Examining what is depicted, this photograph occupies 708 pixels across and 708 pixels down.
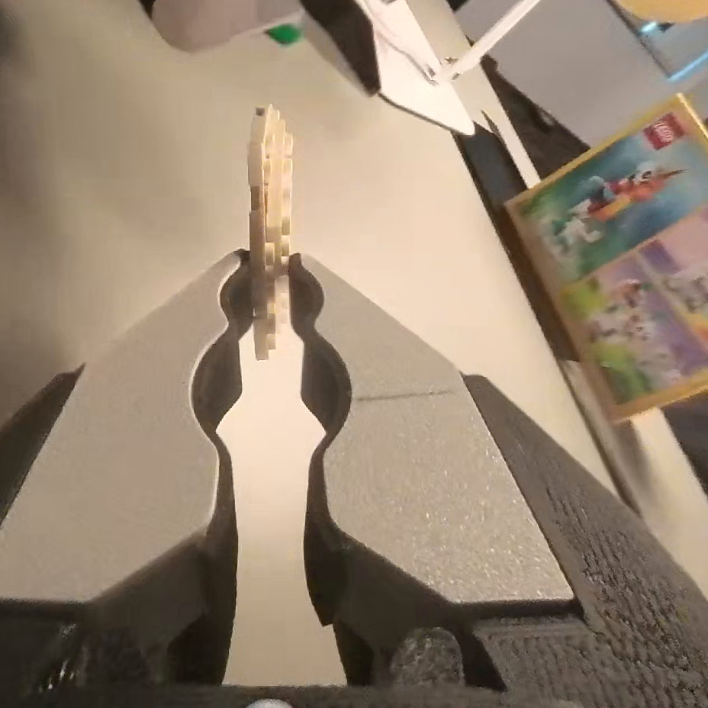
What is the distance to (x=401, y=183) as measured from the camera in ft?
1.331

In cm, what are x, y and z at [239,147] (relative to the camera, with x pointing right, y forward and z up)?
(-5.7, 28.7, 10.1)

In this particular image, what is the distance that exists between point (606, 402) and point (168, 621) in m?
0.456

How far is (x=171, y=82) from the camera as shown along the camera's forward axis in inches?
10.59

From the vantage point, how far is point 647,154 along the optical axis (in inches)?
18.36

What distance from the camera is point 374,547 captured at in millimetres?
72

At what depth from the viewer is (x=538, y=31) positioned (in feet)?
12.505

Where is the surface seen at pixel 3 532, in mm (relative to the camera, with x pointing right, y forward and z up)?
(-41, 68, -21)

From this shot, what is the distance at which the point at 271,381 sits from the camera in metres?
0.233

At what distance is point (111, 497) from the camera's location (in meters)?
0.074

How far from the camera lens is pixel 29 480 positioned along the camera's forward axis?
74 millimetres

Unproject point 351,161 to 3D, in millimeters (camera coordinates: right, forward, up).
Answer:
(-5, 367, 118)

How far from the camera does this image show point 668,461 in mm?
529
